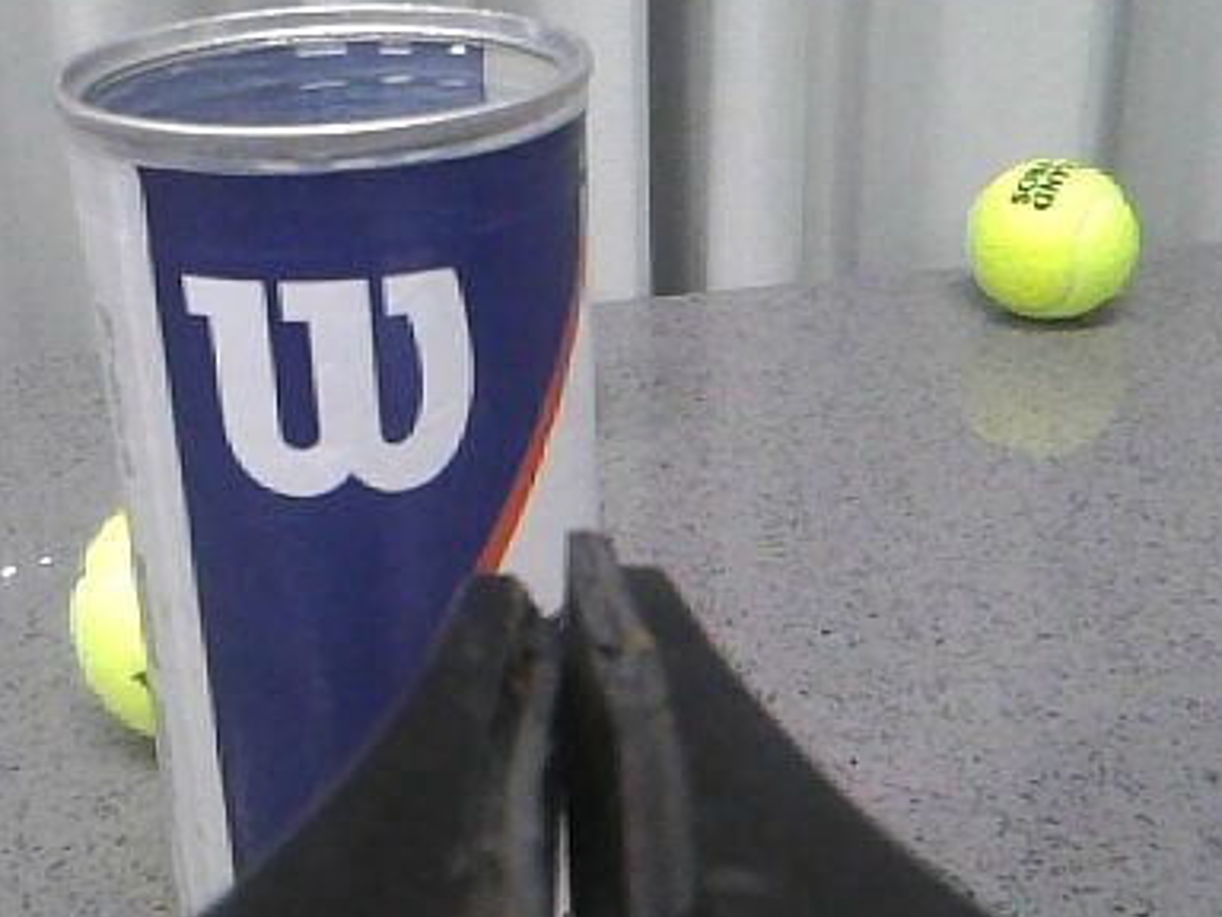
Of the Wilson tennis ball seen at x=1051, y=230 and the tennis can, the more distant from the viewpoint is the Wilson tennis ball.
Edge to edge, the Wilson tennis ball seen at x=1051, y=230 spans 6.5cm.
